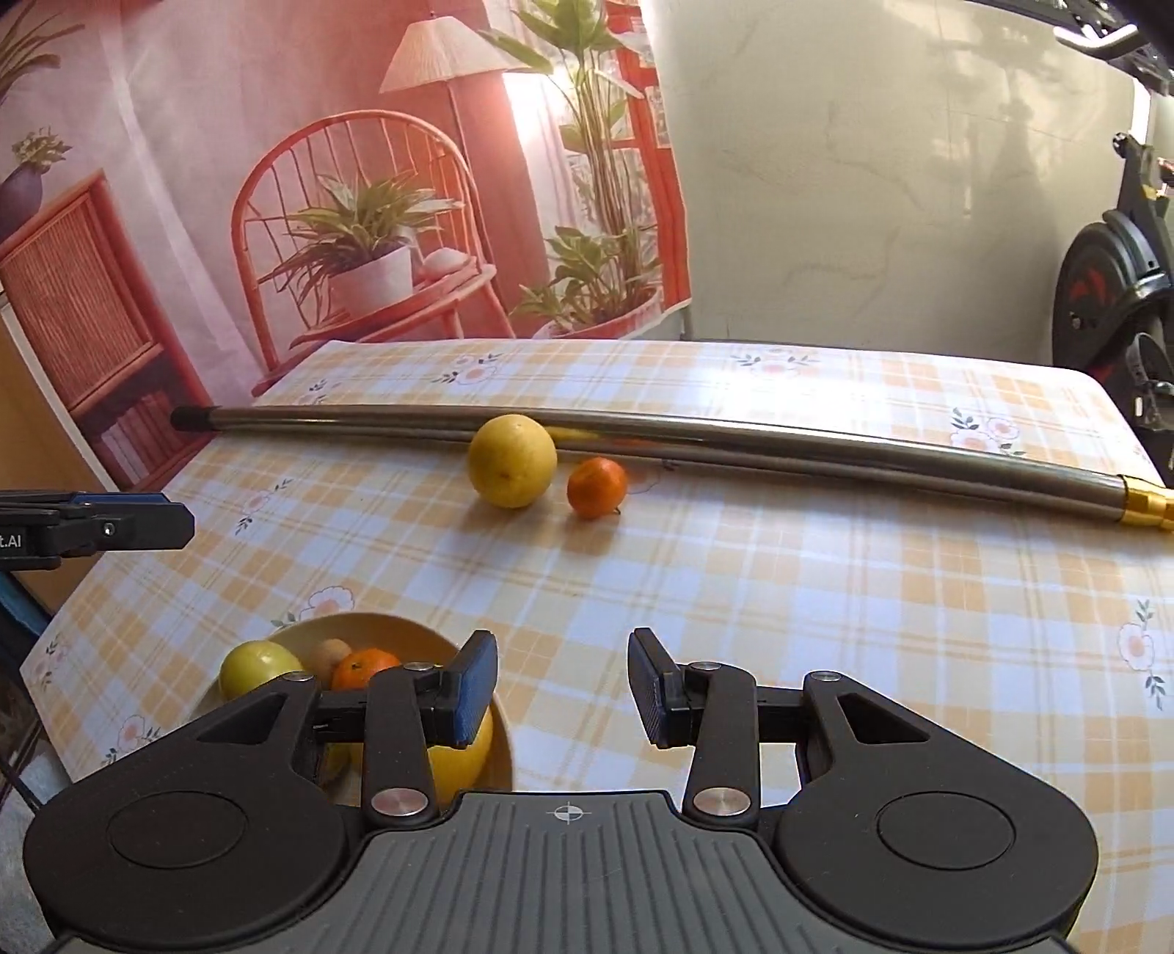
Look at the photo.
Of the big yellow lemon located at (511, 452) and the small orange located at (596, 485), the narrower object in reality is the small orange.
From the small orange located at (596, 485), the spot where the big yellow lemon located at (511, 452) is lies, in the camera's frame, 5 cm left, 2 cm up and 1 cm forward.
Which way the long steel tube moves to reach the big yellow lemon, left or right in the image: left.
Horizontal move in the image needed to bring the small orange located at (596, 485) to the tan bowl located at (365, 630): left.
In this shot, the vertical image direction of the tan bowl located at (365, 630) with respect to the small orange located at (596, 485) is down.
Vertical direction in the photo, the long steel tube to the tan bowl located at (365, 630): down.
